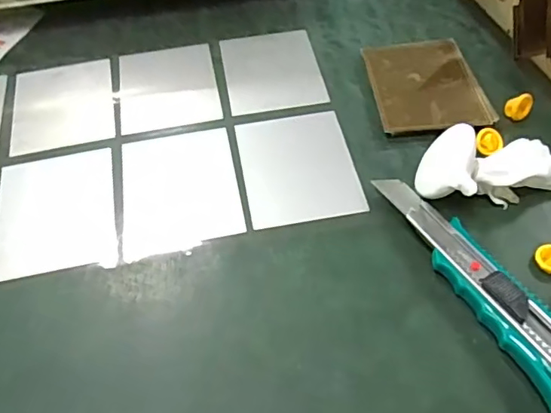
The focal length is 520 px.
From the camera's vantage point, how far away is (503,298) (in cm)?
28.8

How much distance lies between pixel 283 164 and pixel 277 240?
6.5 cm

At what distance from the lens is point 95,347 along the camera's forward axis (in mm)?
294

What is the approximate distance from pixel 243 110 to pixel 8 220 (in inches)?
7.42

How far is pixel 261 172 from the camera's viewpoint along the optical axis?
37.1 centimetres

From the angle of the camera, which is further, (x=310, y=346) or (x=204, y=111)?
(x=204, y=111)

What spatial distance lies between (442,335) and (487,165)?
0.386ft

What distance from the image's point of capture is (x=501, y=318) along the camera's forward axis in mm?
283

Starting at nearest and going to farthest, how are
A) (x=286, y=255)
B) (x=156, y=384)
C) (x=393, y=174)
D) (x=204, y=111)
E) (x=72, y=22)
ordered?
(x=156, y=384)
(x=286, y=255)
(x=393, y=174)
(x=204, y=111)
(x=72, y=22)

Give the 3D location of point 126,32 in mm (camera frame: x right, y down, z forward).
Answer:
(-137, -160, 474)

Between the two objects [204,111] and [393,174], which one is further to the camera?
[204,111]

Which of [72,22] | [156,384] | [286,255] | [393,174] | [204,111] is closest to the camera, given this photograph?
[156,384]

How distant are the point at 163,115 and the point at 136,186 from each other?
0.074 m

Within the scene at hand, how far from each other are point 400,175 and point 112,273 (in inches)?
8.03

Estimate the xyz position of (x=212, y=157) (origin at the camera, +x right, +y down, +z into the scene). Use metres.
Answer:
(-0.046, -0.036, 0.384)

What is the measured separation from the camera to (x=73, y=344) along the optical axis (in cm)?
29.6

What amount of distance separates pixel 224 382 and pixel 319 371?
0.052 metres

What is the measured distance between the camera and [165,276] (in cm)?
31.4

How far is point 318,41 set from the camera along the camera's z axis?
45.9cm

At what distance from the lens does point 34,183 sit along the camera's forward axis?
0.392 metres

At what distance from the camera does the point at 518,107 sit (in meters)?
0.387

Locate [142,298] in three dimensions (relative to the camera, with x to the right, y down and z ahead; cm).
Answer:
(-7.9, 5.4, 30.6)

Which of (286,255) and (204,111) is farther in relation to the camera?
(204,111)
